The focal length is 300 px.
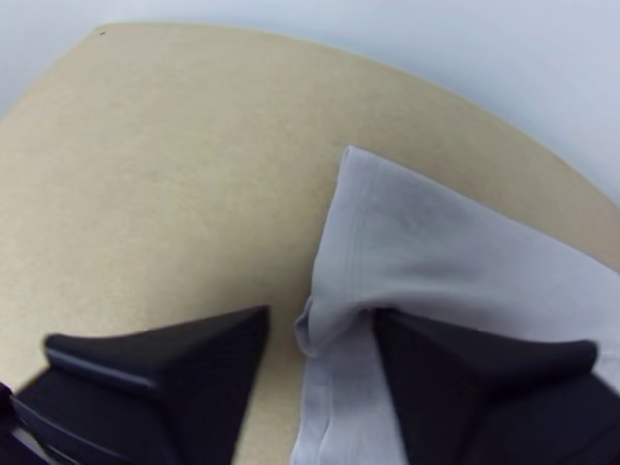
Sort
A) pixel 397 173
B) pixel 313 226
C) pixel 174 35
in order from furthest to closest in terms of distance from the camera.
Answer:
pixel 174 35 > pixel 397 173 > pixel 313 226

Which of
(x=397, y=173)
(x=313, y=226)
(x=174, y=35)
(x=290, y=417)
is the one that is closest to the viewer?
(x=290, y=417)

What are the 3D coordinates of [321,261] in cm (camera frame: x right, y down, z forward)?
(0.5, 1.4, 13.9)

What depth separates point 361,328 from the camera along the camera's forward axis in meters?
0.12

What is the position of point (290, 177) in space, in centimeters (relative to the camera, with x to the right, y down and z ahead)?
(-1.1, -3.0, 16.0)

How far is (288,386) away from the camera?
0.365ft

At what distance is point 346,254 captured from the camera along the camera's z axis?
0.14 meters

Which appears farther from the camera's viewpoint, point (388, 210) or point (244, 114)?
point (244, 114)

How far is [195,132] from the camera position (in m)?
0.16

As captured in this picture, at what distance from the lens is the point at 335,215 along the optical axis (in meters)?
0.15

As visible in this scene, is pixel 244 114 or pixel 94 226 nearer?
pixel 94 226

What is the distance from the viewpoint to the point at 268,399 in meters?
0.11

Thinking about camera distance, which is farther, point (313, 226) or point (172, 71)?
point (172, 71)

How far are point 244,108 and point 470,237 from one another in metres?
0.16

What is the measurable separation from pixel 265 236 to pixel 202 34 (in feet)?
0.70

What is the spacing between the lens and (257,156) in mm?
162

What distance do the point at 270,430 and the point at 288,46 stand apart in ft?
0.92

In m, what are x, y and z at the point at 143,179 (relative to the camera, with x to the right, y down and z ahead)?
(-0.089, -0.028, 0.139)

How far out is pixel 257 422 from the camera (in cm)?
10.1

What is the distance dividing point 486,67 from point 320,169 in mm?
249

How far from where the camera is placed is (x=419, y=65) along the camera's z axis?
0.875 ft

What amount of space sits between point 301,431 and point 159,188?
5.24 inches

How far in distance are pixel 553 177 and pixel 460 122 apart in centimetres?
14.8
